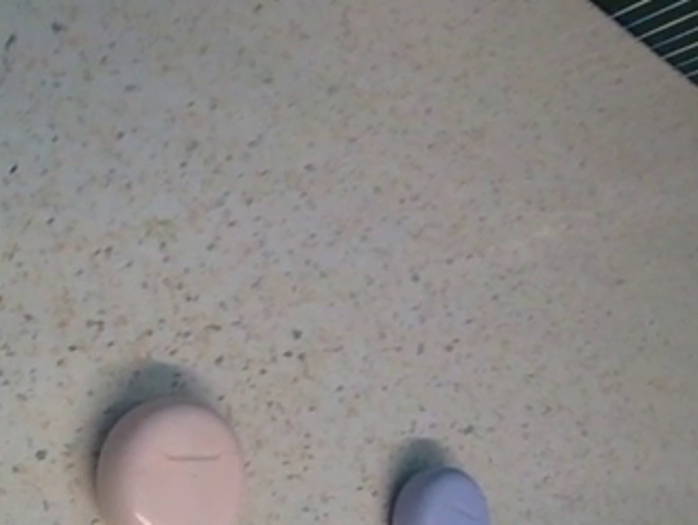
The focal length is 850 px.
- please estimate depth for point (x=473, y=158)
(in cm) Roughly is fine.
- Approx. 43 cm
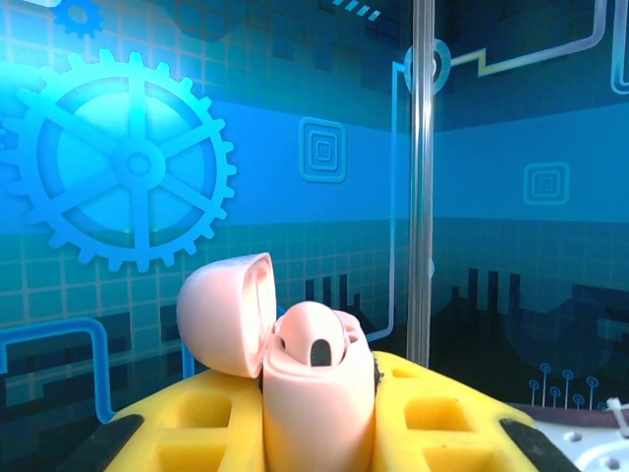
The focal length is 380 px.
- please estimate depth for point (x=224, y=277)
(in cm) Roughly is fine.
- Approx. 7 cm
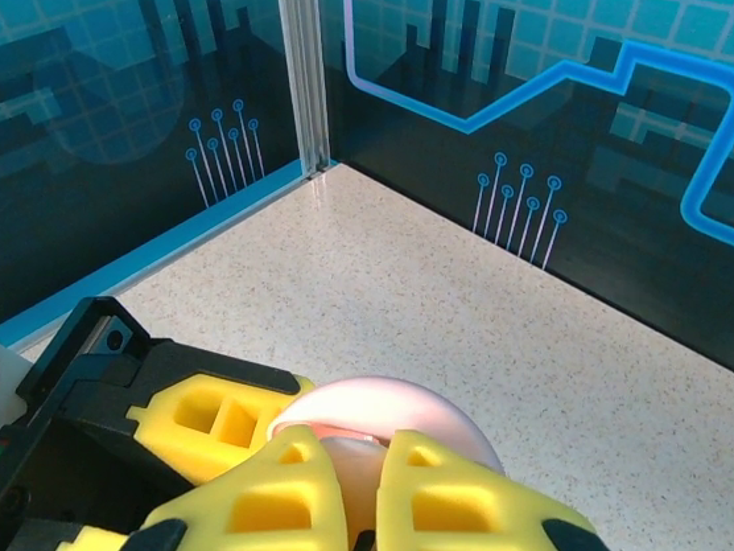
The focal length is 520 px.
- please estimate depth for point (x=522, y=28)
(in cm) Roughly is fine.
- Approx. 54 cm
